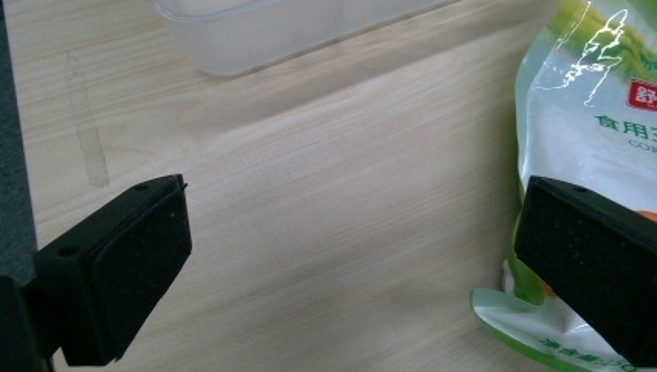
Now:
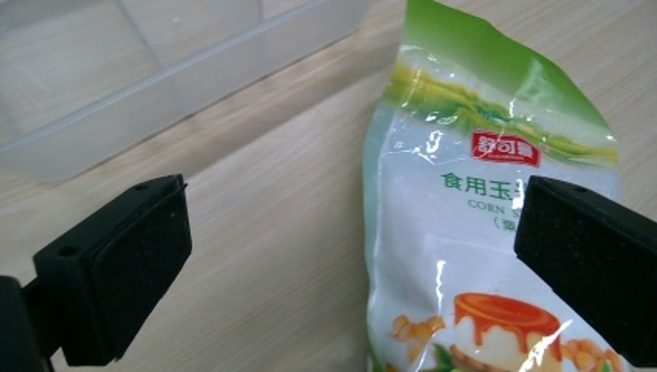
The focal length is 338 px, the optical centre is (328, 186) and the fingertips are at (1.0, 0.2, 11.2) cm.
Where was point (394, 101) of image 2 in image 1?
[554, 35]
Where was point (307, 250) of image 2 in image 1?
[442, 174]
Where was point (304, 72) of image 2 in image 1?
[446, 16]
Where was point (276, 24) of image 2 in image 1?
out of view
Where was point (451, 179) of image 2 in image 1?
[606, 120]
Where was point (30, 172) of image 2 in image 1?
[197, 57]
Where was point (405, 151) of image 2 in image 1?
[557, 87]
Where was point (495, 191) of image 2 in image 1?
[655, 136]
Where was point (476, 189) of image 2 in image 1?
[636, 133]
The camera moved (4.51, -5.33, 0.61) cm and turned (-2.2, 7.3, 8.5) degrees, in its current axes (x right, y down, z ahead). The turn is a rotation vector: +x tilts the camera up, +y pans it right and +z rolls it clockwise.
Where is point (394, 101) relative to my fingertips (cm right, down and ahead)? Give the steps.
Same point in image 1: (554, 35)
Lens distortion: small
Corrected for the turn = (554, 35) rotated by (2.2, -7.3, -8.5) degrees = (476, 3)
Disparity in y = 3 - 101 = -98 px
Pixels from centre = 3 - 186 = -183 px
Depth = (focal length * move down - pixels from centre * move ahead) / disparity = (338 * (-5.33) - (-183) * 0.61) / (-98) = (-1801.54 - (-111.63)) / (-98) = -1689.91 / (-98) = 17.2 cm
Right of the camera = (x - centre x) * depth / focal length = (394 - 328) * 17.2 / 338 = 3.4 cm
Down from the camera = (y - centre y) * depth / focal length = (101 - 186) * 17.2 / 338 = -4.3 cm
From the fingertips = (right, down, depth) - fingertips = (3.4, -4.3, 17.2) - (1.0, 0.2, 11.2) = (2.4, -4.5, 6.0) cm
Would closing now pinch that exact spot? no
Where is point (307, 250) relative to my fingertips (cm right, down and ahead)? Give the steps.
Same point in image 1: (442, 174)
Lens distortion: small
Corrected for the turn = (442, 174) rotated by (2.2, -7.3, -8.5) degrees = (392, 149)
Disparity in y = 149 - 250 = -101 px
Pixels from centre = 149 - 186 = -37 px
Depth = (focal length * move down - pixels from centre * move ahead) / disparity = (338 * (-5.33) - (-37) * 0.61) / (-101) = (-1801.54 - (-22.57)) / (-101) = -1778.97 / (-101) = 17.6 cm
Right of the camera = (x - centre x) * depth / focal length = (307 - 328) * 17.6 / 338 = -1.1 cm
Down from the camera = (y - centre y) * depth / focal length = (250 - 186) * 17.6 / 338 = 3.3 cm
From the fingertips = (right, down, depth) - fingertips = (-1.1, 3.3, 17.6) - (1.0, 0.2, 11.2) = (-2.1, 3.1, 6.4) cm
Would closing now pinch that exact spot? no
